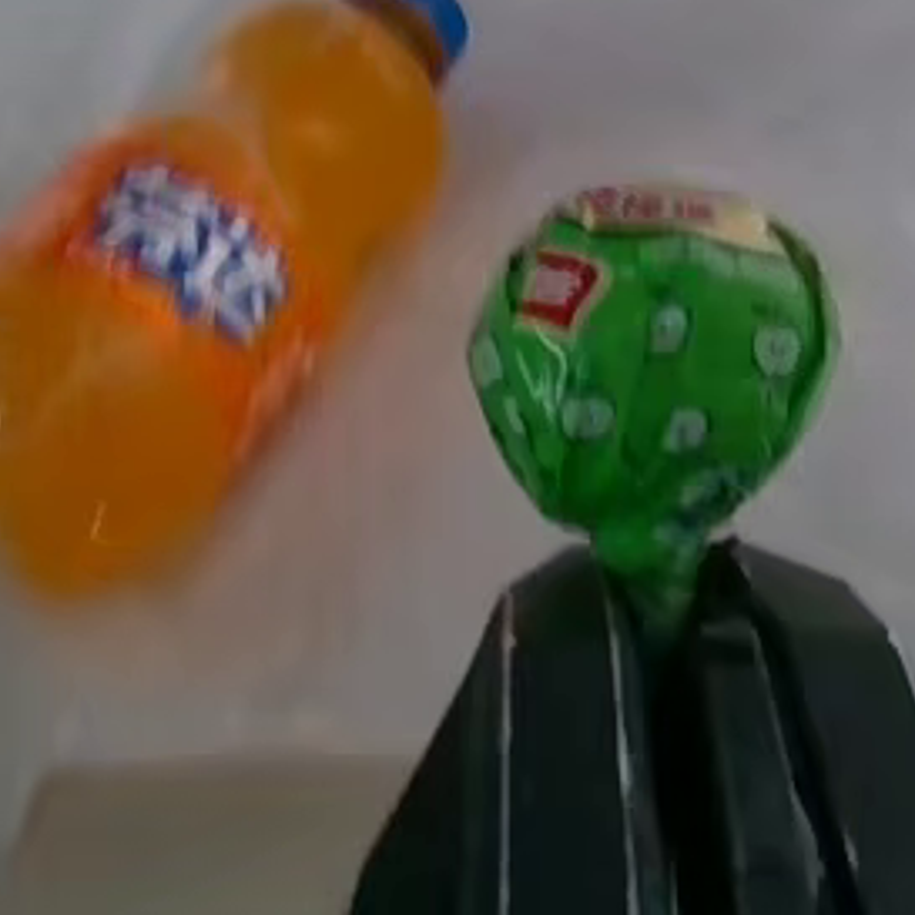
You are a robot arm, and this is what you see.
Give me the width of the green lollipop seen at 655,363, please. Answer in a sentence. -> It's about 2.3 cm across.
How far away does the green lollipop seen at 655,363 sit from the point where this was shot? Tell me briefly. -> Roughly 8.2 cm from the viewpoint.
